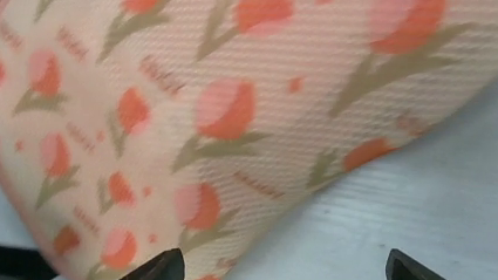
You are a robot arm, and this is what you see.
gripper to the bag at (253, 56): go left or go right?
Pretty sure it's left.
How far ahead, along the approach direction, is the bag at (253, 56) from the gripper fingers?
Around 68 mm forward.
